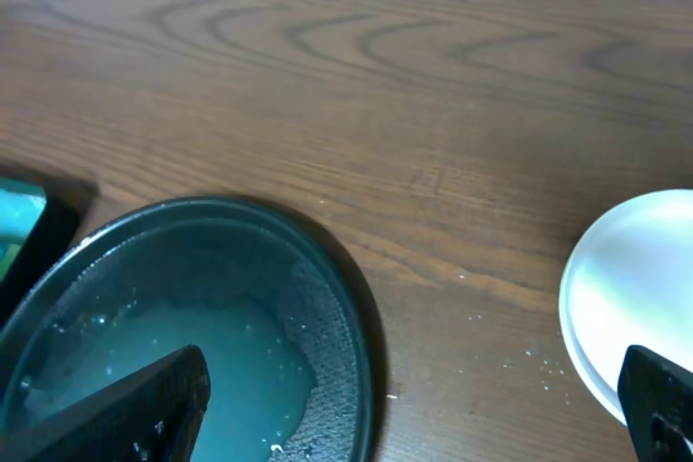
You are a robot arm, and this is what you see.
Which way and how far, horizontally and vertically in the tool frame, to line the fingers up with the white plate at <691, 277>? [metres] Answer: The in-plane displacement from the gripper axis to the white plate at <691, 277> amounts to 0.217m to the right and 0.094m down.
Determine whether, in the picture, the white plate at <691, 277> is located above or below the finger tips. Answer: The white plate at <691, 277> appears above the finger tips in the picture.
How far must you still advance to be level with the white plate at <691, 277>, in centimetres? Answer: The white plate at <691, 277> lies ahead of the gripper tips, along the gripper axis, by 20.3cm.
